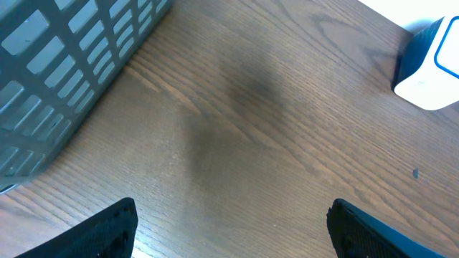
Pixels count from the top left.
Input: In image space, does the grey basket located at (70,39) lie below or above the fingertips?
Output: above
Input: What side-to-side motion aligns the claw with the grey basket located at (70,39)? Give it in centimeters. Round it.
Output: 11 centimeters left
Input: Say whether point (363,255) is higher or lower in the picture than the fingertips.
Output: lower
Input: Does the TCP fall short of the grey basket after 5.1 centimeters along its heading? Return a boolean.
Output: true
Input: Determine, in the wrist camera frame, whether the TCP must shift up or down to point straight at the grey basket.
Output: up
